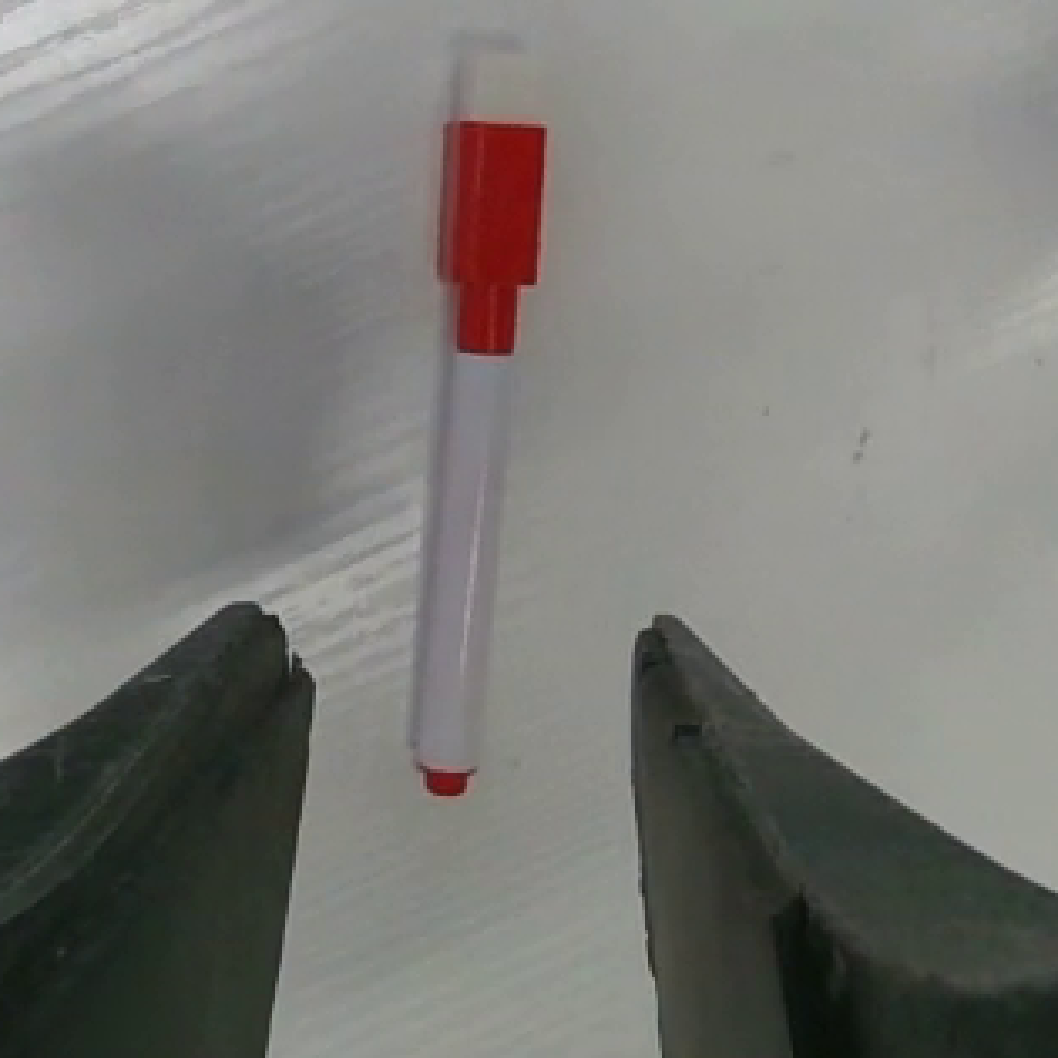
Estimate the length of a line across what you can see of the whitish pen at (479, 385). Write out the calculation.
True size ≈ 11.7 cm
Endpoints: (454, 795), (501, 41)
Size in pixels = sqrt((501 - 454)^2 + (795 - 41)^2) = 755 px
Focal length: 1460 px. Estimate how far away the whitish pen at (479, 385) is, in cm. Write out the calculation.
Distance = focal length * true size / size in pixels = 1460 * 11.7 / 755 = 22.6 cm
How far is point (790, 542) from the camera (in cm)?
24.7
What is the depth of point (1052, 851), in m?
0.278
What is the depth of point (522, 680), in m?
0.239
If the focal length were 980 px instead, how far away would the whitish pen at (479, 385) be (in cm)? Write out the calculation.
Distance = focal length * true size / size in pixels = 980 * 11.7 / 755 = 15.2 cm
